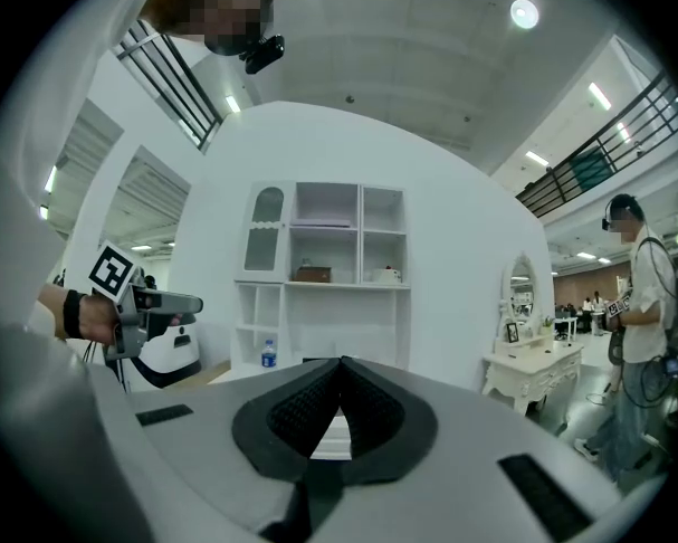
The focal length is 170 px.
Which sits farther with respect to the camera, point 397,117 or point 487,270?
point 397,117

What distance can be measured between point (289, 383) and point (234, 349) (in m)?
1.005

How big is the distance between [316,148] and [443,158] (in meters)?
1.319

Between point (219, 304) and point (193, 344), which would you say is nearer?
point (193, 344)

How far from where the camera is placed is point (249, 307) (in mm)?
987

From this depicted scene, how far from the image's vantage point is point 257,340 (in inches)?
40.32

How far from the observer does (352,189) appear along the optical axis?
1.032 meters

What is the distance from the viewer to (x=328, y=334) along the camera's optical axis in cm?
108.2

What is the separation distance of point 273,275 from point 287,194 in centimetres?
49.8

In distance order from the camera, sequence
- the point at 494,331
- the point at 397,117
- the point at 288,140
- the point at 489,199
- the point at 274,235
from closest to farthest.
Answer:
the point at 274,235 < the point at 494,331 < the point at 489,199 < the point at 288,140 < the point at 397,117

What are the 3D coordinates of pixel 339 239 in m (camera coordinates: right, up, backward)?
(0.000, 0.207, -1.084)

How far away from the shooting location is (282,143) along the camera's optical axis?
4.886 ft

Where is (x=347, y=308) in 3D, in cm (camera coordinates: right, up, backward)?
(5.9, -25.1, -111.2)

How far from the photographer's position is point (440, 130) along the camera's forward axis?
3.487 m

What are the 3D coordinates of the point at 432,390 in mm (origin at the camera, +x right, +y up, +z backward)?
(42, -54, -61)

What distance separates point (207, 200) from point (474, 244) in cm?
252.0

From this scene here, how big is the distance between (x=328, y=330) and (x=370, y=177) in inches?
49.91

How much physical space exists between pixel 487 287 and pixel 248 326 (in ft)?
5.603

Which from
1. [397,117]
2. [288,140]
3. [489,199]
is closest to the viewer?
[489,199]

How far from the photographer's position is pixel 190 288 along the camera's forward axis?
120.8cm

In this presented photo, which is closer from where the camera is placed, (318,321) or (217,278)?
(318,321)

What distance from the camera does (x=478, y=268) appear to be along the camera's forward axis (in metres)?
1.112

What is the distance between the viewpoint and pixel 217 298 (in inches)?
46.01
